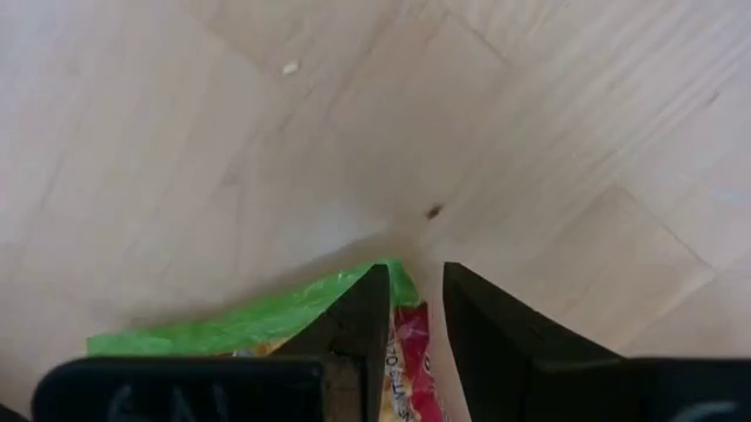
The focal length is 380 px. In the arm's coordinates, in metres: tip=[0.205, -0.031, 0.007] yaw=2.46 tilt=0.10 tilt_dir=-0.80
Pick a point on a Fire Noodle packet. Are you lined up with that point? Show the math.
Fire Noodle packet: pixel (254, 328)
Spot straight below the gripper: (413, 255)
Error right in the image ≈ -0.055 m
Error up in the image ≈ -0.028 m
Image right, in the arm's axes = (cos(yaw), sin(yaw)) = (cos(2.46), sin(2.46)) = (-0.777, 0.630)
Image up, in the arm's axes = (-sin(yaw), cos(yaw)) = (-0.630, -0.777)
Move = error right × image right + error up × image up = -0.055 × (-0.777, 0.630) + (-0.028) × (-0.630, -0.777) = (0.060, -0.013) m
Goal = tip + move = (0.205, -0.031) + (0.060, -0.013) = (0.265, -0.044) m
Distance to move = √(0.060² + (-0.013)²) = 0.061 m
Lined up (within 0.02 m)? 0.061 ≥ 0.02, so no
